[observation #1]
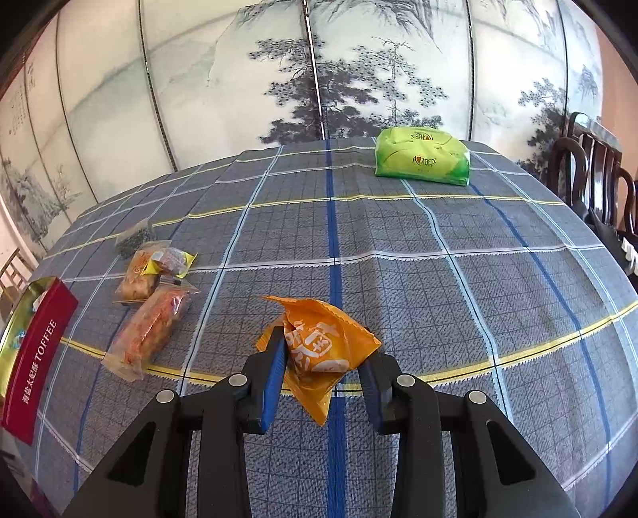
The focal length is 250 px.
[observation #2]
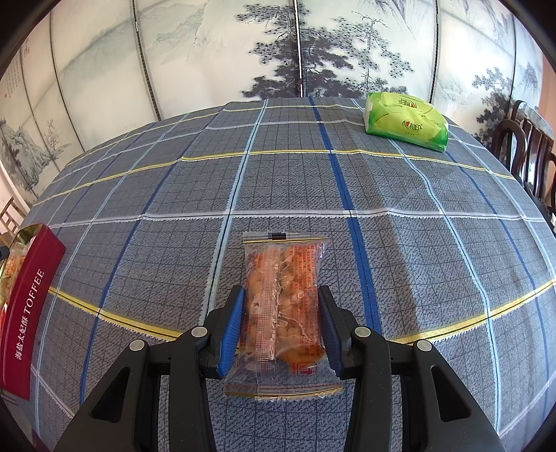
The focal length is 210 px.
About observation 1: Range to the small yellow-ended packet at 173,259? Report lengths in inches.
8.2 inches
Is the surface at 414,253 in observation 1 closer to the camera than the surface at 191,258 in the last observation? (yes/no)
no
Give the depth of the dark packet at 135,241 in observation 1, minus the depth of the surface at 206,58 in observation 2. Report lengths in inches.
-7.3 inches
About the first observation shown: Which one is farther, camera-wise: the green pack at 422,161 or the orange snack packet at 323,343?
the green pack
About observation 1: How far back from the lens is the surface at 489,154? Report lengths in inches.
15.5 inches
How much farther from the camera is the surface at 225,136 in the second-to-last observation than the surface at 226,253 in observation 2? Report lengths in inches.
17.7 inches
